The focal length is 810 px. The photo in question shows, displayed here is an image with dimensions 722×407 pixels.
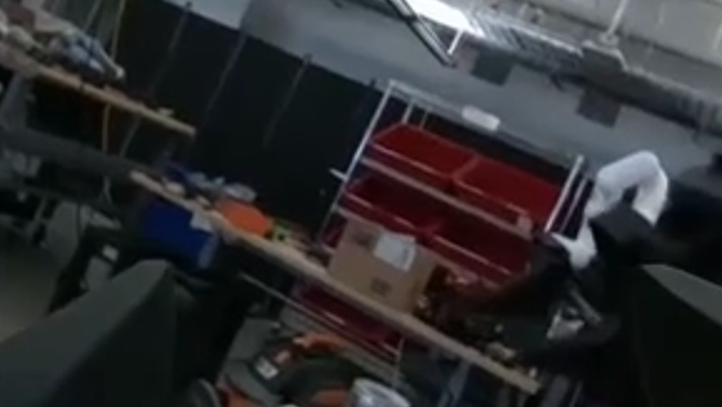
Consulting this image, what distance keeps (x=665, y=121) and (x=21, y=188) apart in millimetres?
3415

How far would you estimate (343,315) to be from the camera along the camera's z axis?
135.51 inches

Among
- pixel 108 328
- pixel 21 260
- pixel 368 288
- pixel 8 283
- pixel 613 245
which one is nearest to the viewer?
pixel 108 328

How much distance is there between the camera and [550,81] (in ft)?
15.402

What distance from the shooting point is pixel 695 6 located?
4.125 metres

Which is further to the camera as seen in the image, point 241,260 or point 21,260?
point 21,260

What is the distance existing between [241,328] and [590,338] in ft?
9.785

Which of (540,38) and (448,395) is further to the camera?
(540,38)

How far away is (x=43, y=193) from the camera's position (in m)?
3.777

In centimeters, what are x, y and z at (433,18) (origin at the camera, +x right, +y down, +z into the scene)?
(42.9, -109.6, 475.7)

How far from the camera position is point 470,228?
160.96 inches

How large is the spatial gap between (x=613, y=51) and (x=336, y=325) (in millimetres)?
2188

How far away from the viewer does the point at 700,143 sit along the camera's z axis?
4497 millimetres

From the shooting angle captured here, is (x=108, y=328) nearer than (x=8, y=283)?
Yes

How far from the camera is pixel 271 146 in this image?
14.877ft

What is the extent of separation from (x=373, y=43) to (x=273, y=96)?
72.7 cm

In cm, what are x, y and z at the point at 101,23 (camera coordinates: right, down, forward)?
(-155.4, -107.7, 477.0)

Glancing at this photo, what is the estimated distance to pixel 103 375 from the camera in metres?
0.075

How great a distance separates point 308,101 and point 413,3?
0.856 m

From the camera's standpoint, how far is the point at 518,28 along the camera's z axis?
447.4cm

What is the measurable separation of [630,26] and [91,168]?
280.7 centimetres

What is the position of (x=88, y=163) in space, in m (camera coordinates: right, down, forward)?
(-1.271, -0.188, 3.753)

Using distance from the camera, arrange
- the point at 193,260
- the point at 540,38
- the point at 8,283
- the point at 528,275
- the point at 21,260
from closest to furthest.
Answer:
the point at 528,275 → the point at 193,260 → the point at 8,283 → the point at 21,260 → the point at 540,38
